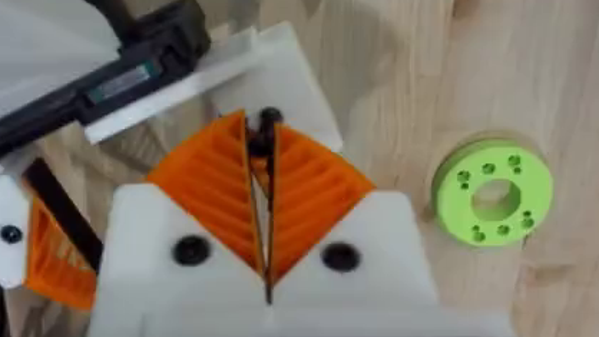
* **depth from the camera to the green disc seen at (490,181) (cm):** 41.7
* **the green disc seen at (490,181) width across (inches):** 3.5
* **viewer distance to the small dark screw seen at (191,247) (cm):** 11.2
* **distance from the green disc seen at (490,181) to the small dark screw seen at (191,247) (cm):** 36.5
